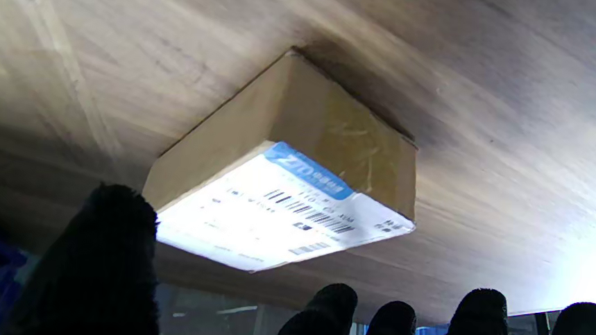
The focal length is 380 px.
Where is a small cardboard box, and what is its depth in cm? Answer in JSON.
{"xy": [281, 186], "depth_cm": 14.3}
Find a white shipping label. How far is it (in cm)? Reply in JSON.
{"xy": [277, 214], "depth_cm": 16.2}
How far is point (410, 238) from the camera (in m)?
0.292
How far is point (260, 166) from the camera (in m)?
0.132
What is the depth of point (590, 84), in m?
0.144
